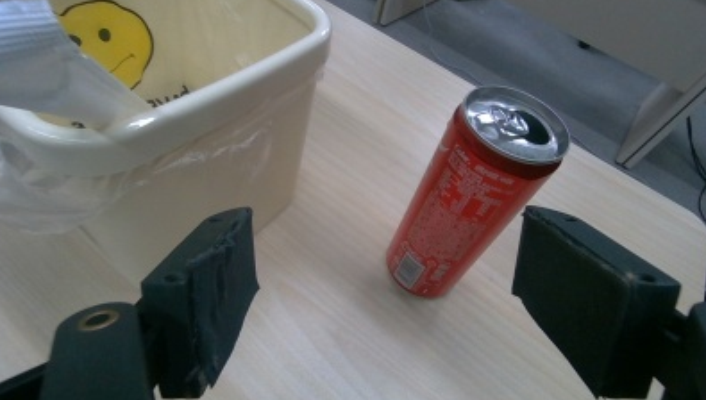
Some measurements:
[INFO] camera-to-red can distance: 19.0 cm.
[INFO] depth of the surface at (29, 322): 22.6 cm.
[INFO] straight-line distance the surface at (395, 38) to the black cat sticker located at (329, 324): No black cat sticker visible.
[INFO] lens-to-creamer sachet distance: Can't see any creamer sachet.
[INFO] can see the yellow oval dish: No.
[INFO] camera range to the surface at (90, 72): 11.2 cm.
